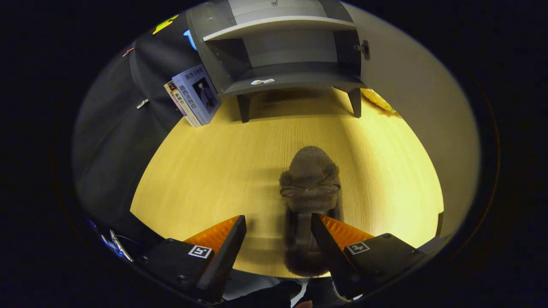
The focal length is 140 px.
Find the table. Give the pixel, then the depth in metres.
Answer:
(214,171), 0.322 metres

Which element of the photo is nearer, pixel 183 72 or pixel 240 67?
pixel 183 72

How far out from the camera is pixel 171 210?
0.275m

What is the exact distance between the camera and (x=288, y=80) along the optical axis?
267 millimetres

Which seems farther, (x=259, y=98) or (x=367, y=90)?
(x=259, y=98)

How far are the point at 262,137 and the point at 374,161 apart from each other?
275mm

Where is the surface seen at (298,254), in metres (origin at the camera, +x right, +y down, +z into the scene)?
(0.034, 0.172, 0.171)

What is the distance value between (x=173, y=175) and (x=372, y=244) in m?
0.489

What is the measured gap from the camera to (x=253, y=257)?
182 millimetres

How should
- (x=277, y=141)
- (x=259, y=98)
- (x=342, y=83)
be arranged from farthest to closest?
(x=259, y=98) > (x=277, y=141) > (x=342, y=83)

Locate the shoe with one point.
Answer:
[310, 188]

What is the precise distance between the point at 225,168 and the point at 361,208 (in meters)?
0.302

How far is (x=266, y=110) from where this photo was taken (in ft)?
1.431

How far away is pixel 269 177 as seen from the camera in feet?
0.909

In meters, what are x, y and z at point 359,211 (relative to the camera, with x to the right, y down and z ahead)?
(0.140, 0.100, 0.193)

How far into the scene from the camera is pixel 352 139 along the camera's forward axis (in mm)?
288

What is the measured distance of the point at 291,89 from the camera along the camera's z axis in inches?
19.86

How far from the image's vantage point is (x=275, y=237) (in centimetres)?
20.1

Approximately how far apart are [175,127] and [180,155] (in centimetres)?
32.4
